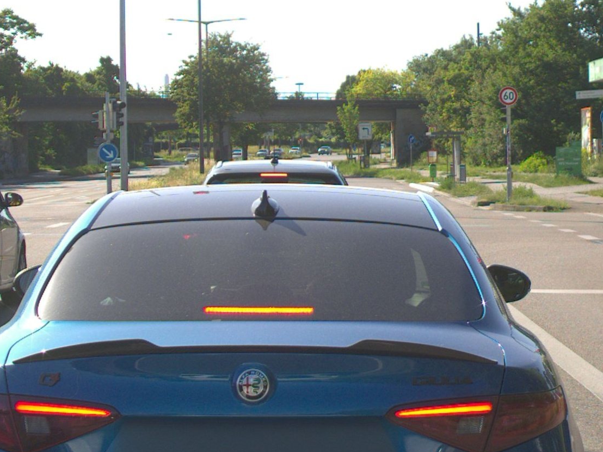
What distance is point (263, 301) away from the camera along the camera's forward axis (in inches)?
183

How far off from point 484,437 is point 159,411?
0.82m

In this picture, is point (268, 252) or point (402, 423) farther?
point (268, 252)

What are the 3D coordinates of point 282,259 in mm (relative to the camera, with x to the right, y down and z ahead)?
(-52, 91, 5109)

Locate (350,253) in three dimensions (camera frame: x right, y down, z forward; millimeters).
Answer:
(135, 75, 5195)

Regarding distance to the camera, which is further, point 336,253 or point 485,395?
point 336,253

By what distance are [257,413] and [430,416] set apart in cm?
43

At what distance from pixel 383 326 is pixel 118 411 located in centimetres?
73

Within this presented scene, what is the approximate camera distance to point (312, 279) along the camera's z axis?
16.3 feet

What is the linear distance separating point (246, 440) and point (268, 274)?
44 cm

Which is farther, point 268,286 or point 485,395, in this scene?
point 268,286

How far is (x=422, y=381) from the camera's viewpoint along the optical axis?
183 inches

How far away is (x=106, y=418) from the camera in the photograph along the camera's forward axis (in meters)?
4.62

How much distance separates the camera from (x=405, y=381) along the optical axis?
181 inches

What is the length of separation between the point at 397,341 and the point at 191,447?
642 millimetres

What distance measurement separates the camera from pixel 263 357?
184 inches

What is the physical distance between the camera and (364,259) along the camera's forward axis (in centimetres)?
516

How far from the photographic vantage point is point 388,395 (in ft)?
15.2

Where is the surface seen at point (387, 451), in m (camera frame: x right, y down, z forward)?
(0.21, 0.56, 4.67)

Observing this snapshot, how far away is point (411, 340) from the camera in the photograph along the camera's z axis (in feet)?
16.0

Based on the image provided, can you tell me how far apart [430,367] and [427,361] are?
0.15 meters
